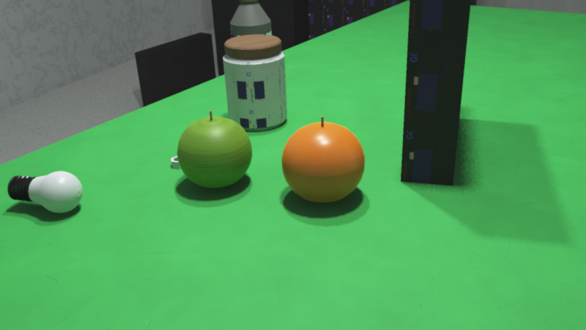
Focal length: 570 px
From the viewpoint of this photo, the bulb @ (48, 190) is 55.7 cm away.
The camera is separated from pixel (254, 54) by 71.1 cm.
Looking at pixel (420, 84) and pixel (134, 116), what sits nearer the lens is pixel (420, 84).
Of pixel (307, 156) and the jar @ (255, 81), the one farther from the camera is the jar @ (255, 81).
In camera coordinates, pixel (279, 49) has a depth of 73.2 cm.
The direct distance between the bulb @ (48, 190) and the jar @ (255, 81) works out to 28.5 cm.
